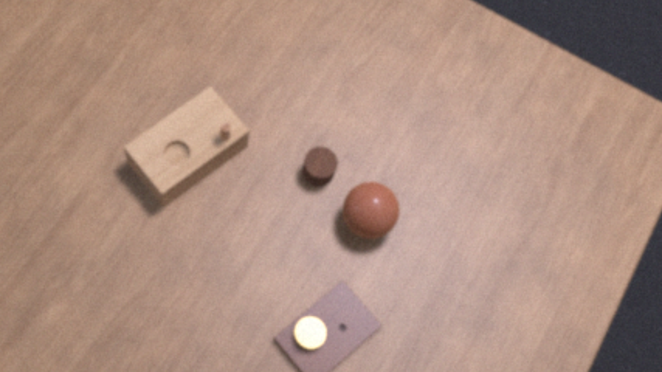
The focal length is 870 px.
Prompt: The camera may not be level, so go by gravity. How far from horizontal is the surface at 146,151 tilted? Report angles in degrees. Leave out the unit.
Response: 0

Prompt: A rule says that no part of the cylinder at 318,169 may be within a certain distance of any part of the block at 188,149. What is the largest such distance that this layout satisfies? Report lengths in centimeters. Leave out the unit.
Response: 7.2

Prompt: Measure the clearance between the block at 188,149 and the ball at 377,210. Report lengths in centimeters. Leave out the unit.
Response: 13.8

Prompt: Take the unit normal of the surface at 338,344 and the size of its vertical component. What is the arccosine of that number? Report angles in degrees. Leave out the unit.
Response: 0

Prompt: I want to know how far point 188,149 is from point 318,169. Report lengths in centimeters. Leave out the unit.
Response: 15.8

